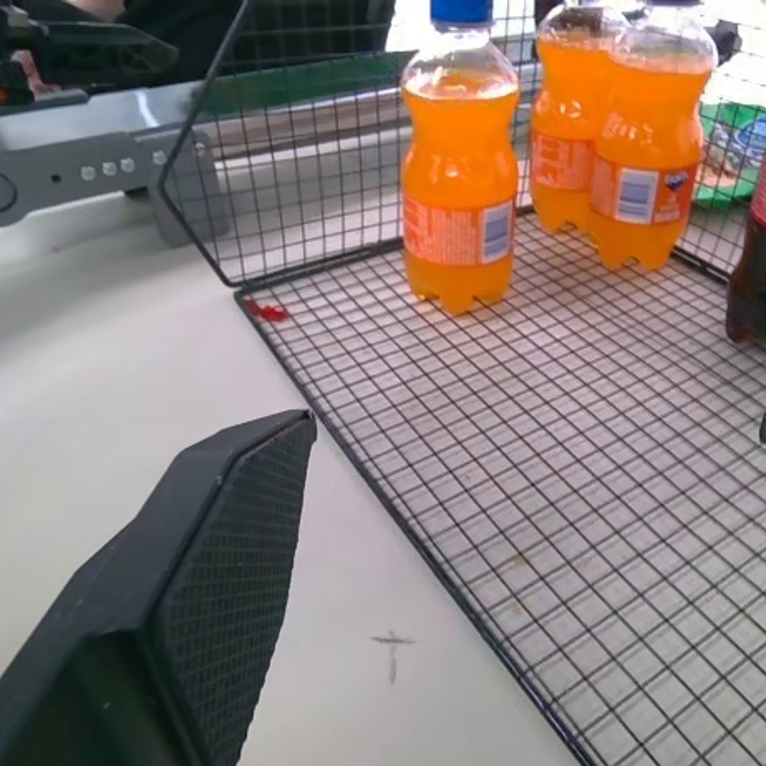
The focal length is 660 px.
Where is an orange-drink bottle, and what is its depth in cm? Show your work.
Position in the image: (664, 58)
Opposite edges: (603, 126), (701, 143)
Apparent span = √((701 - 603)² + (143 - 126)²) = 99 px
Actual span ≈ 5.5 cm
Depth = focal length × actual span / apparent span = 660 × 5.5 / 99 = 36.7 cm
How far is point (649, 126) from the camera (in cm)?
36.0
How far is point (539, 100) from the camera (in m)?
0.413
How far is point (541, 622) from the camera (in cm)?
23.0
